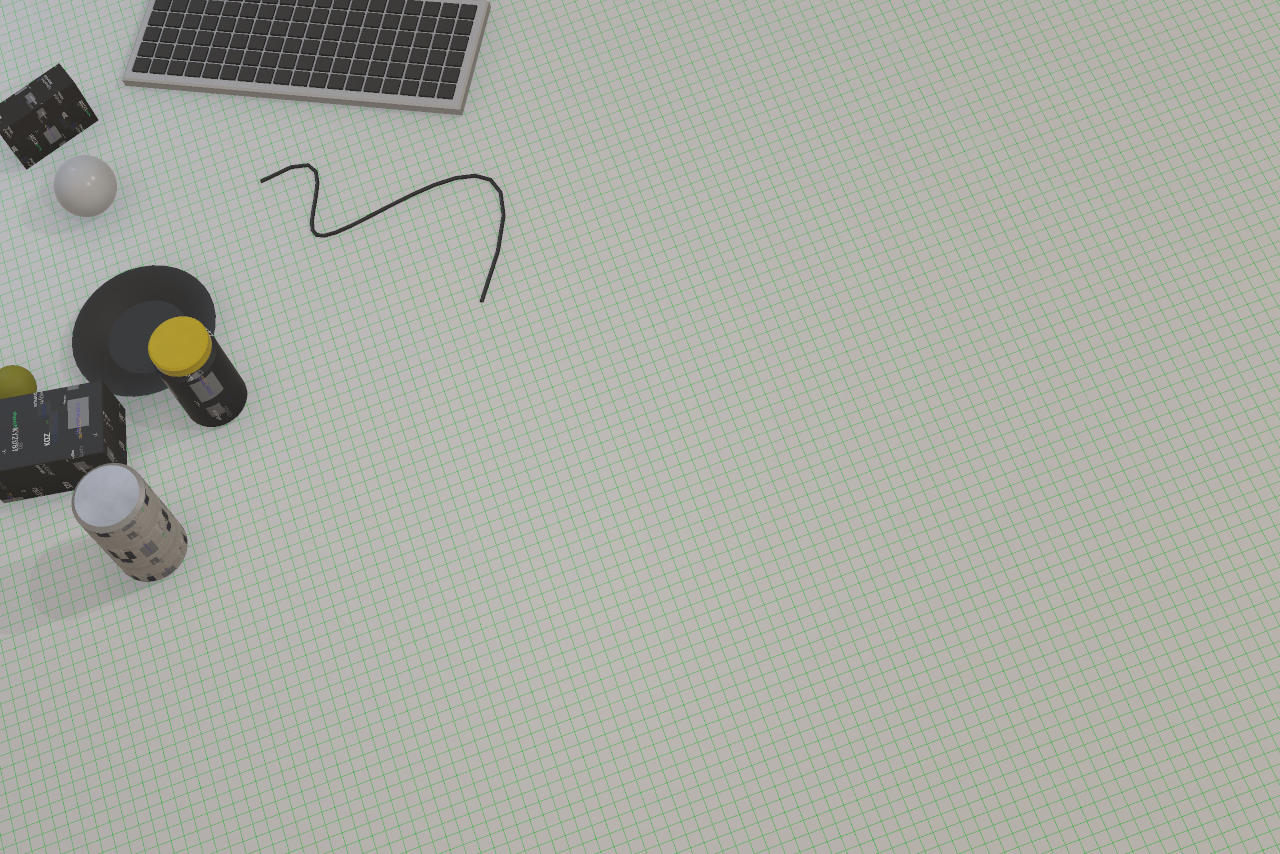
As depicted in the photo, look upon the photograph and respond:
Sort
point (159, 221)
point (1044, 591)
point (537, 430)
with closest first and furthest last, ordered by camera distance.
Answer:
point (1044, 591), point (537, 430), point (159, 221)

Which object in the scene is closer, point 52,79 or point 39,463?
point 39,463

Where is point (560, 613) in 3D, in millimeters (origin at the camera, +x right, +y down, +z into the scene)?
(-69, 163, 1937)

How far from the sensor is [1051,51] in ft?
6.95

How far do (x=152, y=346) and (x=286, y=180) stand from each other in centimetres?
27.7

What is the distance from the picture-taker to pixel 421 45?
220.4 centimetres

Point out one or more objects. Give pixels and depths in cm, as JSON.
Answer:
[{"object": "keyboard", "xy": [314, 50], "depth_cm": 221.9}]

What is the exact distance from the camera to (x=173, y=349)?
6.467 ft

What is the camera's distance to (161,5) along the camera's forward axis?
227.2 centimetres

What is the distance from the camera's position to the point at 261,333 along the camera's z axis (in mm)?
2104

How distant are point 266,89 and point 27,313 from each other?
32.2 cm

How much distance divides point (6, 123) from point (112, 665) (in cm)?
56.4

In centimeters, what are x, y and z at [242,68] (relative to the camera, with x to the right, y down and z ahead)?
(-39.8, -35.9, 222.2)

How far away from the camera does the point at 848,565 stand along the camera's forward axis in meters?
1.92

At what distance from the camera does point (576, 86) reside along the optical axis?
2177 mm

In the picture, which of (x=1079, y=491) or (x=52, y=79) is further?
(x=52, y=79)

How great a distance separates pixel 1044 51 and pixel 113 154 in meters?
0.92

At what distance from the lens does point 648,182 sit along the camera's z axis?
2.12 metres
